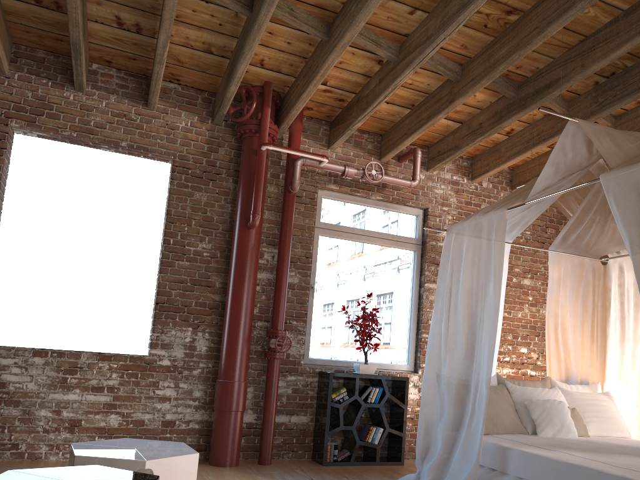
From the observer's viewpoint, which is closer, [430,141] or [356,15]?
[356,15]

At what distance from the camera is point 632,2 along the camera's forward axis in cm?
380

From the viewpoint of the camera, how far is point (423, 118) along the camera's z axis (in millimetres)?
5167

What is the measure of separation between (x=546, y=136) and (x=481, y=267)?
196 centimetres

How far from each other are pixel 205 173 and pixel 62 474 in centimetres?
359

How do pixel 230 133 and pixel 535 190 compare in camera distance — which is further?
pixel 230 133

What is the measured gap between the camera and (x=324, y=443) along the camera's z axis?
491cm

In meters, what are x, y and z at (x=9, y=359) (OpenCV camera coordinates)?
(-2.46, 0.95, 4.45)

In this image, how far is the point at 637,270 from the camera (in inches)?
110

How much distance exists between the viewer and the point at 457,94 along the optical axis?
467 cm

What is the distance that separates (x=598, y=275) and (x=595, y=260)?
0.15m

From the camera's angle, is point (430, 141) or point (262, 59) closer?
point (262, 59)

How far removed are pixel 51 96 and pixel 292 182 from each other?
2144 mm

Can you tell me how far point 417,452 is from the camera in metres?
4.20

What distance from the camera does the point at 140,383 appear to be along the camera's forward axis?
4.75 m

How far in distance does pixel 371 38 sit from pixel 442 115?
1010mm

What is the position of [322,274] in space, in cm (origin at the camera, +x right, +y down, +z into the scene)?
(3, 35, 561)

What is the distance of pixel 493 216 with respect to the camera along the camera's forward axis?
13.0ft

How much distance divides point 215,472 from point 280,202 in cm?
254

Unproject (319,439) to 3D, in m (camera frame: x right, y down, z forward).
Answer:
(0.00, 1.86, 5.04)

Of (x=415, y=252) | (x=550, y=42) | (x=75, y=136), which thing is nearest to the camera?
(x=550, y=42)

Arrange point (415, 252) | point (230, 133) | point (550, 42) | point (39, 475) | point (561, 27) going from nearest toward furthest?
point (39, 475), point (561, 27), point (550, 42), point (230, 133), point (415, 252)

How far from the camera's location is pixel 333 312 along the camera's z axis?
5579 millimetres
